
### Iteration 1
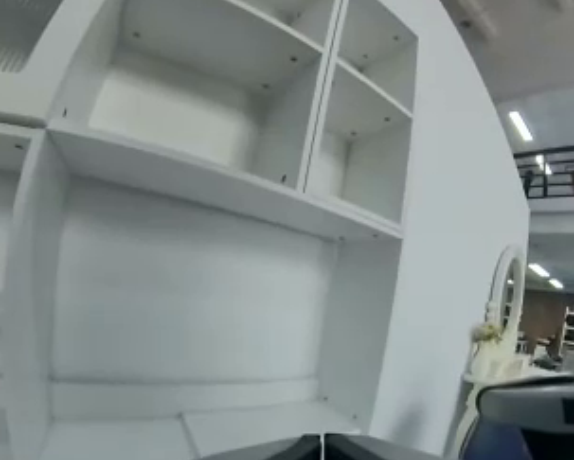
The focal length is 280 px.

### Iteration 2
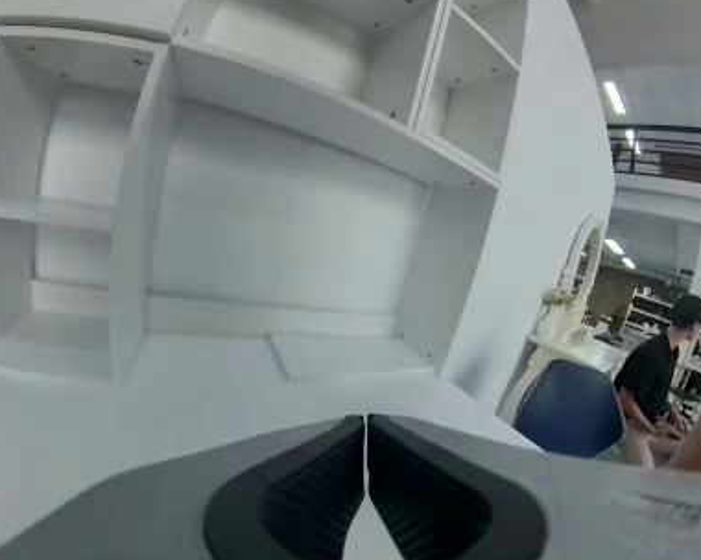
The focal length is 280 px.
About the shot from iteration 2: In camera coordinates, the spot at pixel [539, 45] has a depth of 85.8 centimeters.
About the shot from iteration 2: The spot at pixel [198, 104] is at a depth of 48.7 centimeters.
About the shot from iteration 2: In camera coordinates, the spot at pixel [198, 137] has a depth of 51.1 centimeters.
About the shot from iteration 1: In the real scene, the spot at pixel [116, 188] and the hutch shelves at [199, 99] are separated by 28.6 centimeters, point to point.
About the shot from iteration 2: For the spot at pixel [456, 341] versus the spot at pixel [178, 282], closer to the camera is the spot at pixel [178, 282].
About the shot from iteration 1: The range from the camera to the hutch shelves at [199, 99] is 68.9 centimeters.
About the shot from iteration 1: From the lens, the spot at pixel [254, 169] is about 72.1 centimeters away.
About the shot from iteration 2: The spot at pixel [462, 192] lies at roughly 69.7 centimeters from the camera.
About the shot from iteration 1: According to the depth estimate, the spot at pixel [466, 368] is 130.8 centimeters from the camera.
